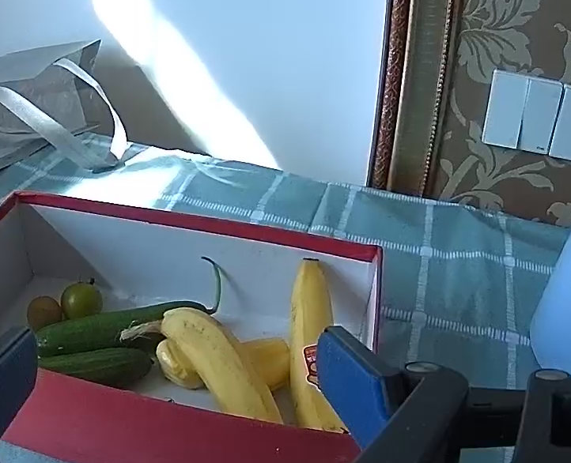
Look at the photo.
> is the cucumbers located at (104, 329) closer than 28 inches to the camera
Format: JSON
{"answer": true}
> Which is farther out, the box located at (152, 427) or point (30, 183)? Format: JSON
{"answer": "point (30, 183)"}
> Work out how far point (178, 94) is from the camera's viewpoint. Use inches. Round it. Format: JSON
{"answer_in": 34}
